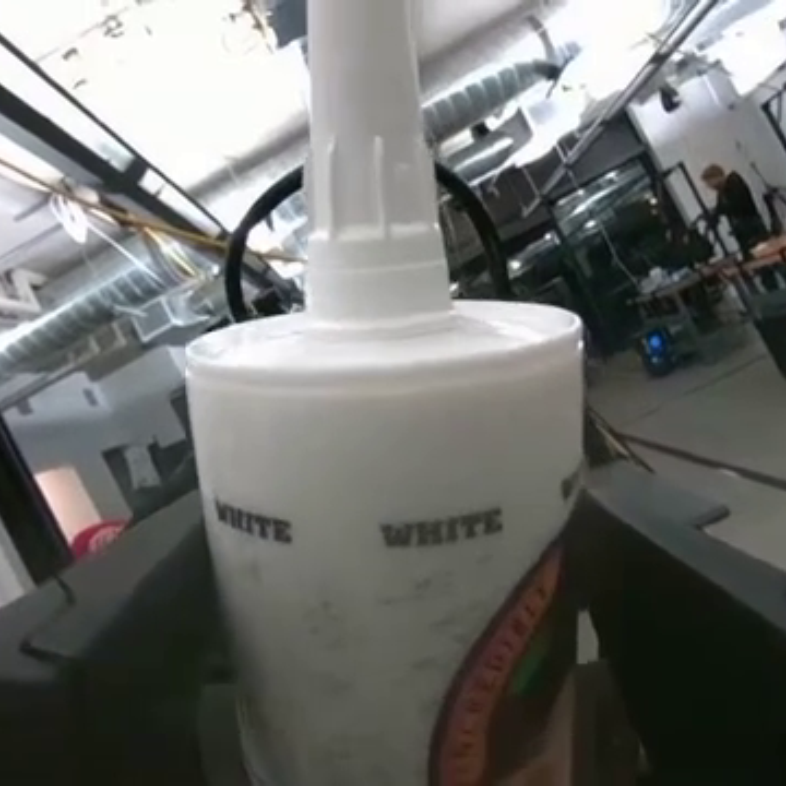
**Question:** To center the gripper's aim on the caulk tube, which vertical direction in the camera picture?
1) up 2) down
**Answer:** 1

